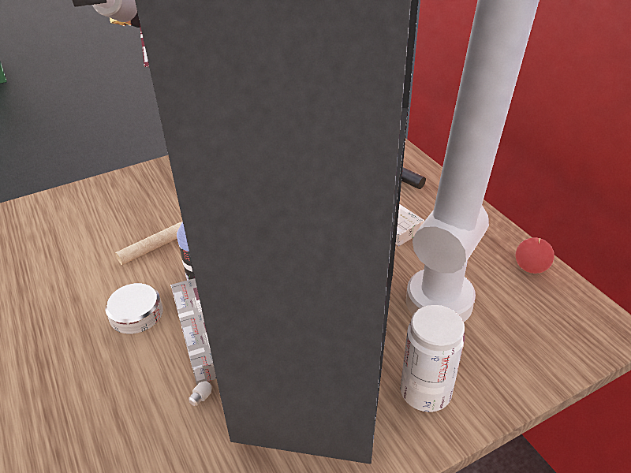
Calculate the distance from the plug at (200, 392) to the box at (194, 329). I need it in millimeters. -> ~103 mm
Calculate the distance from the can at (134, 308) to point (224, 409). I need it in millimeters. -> ~272 mm
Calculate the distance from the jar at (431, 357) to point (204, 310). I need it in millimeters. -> ~293 mm
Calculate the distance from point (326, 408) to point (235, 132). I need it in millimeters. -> ~372 mm
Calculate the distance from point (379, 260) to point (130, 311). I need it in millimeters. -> ~530 mm
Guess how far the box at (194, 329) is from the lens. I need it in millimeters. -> ~879 mm
